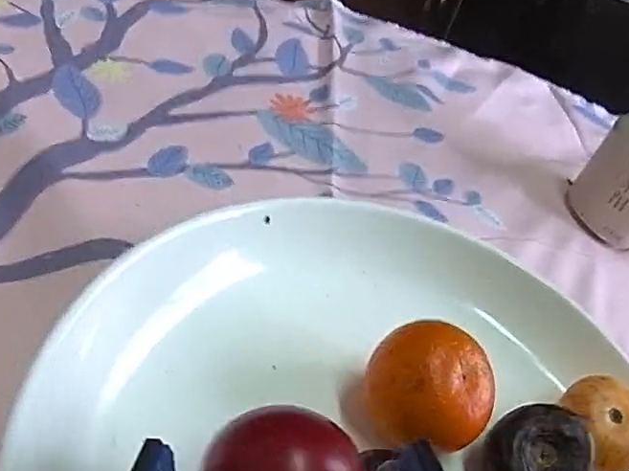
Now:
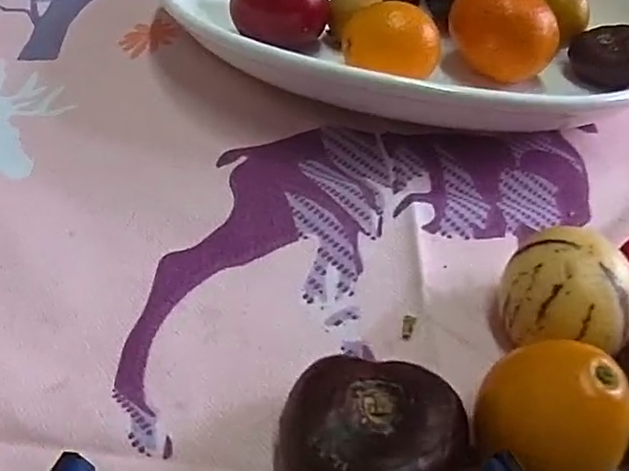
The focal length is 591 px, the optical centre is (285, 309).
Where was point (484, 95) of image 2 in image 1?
out of view
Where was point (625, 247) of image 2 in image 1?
out of view
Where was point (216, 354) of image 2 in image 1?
out of view
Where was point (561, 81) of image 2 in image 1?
out of view
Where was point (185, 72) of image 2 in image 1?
out of view
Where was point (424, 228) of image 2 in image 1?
out of view
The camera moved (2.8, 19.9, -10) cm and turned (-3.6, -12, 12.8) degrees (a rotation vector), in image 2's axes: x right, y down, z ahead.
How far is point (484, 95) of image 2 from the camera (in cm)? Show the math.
Same point in image 1: out of view, so can't triangulate
Depth ≈ 17.0 cm
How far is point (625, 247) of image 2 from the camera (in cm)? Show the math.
Same point in image 1: out of view, so can't triangulate
Depth ≈ 15.7 cm
